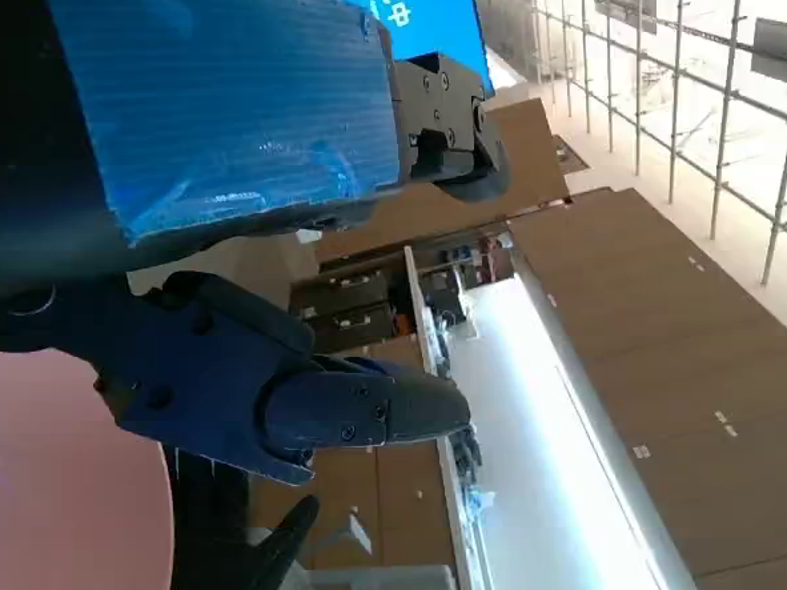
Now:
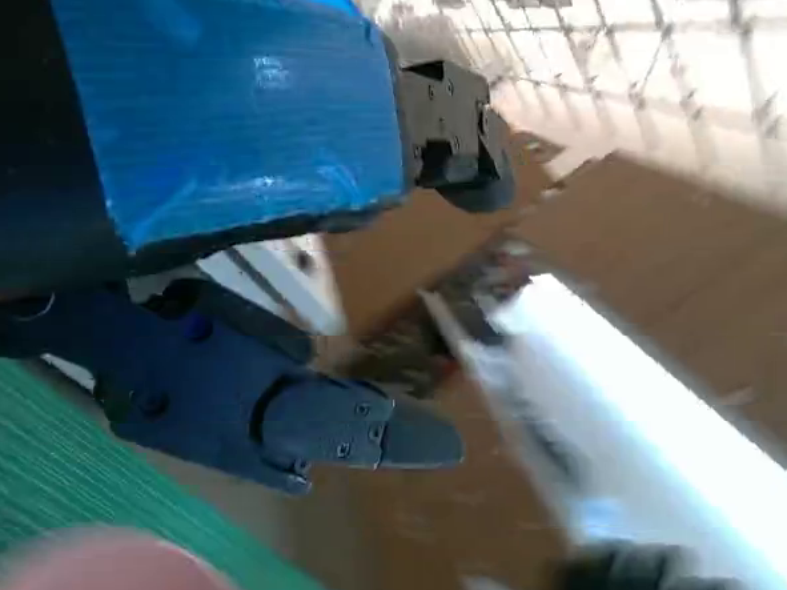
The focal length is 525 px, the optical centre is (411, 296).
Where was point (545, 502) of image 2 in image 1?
[439, 478]
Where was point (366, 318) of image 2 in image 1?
[341, 250]
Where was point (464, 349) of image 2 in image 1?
[424, 315]
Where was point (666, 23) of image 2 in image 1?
[732, 89]
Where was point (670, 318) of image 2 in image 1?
[618, 360]
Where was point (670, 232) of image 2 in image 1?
[651, 283]
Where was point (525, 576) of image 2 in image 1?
[395, 534]
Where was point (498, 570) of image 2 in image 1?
[373, 521]
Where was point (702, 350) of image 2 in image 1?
[634, 399]
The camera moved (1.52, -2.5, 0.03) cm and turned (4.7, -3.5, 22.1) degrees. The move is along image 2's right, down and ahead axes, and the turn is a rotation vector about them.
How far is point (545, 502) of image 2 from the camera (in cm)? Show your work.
Match in image 1: (439, 478)
Lens distortion: small
Without the rotation = (439, 478) rotated by (-4.7, 3.5, -22.1) degrees = (550, 497)
Disparity in x = 550 − 545 = 5 px, too small to triangulate
Depth by eye ≈ 200.8 cm
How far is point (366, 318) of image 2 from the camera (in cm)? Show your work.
Match in image 1: (341, 250)
Lens distortion: small
Without the rotation = (341, 250) rotated by (-4.7, 3.5, -22.1) degrees = (369, 316)
Disparity in x = 369 − 366 = 3 px, too small to triangulate
Depth by eye ≈ 426.6 cm
